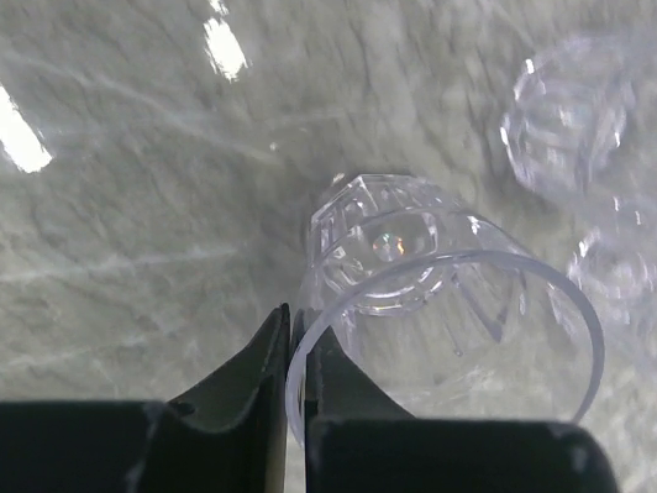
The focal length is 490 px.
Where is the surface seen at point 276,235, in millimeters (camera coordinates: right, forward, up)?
(-22, 200, 4)

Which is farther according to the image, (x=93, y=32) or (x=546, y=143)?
(x=546, y=143)

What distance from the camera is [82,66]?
156mm

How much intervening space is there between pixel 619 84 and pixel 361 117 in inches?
4.89

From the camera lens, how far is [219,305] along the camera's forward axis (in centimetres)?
20.5

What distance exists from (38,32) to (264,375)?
0.435 feet

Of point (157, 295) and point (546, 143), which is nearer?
point (157, 295)

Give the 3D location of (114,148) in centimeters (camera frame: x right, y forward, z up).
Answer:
(-7.5, 16.9, 3.4)

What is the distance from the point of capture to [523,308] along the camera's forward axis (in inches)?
10.08

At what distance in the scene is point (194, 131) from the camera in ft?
0.572

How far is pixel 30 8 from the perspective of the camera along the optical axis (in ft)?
0.481

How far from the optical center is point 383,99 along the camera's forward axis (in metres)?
0.191

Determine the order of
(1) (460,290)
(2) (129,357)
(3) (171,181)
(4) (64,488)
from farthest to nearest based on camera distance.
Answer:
(1) (460,290), (2) (129,357), (3) (171,181), (4) (64,488)

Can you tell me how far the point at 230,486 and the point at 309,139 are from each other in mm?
152

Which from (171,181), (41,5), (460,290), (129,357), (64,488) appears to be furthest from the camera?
(460,290)

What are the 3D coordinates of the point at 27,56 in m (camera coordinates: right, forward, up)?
(-0.094, 0.151, 0.060)

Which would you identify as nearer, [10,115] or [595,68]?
[10,115]

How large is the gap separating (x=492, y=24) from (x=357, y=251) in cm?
10.5

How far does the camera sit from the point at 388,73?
0.187 m

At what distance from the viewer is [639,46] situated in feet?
0.708

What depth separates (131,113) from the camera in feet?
0.544

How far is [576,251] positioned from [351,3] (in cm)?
17.1

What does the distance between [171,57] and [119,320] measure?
104mm
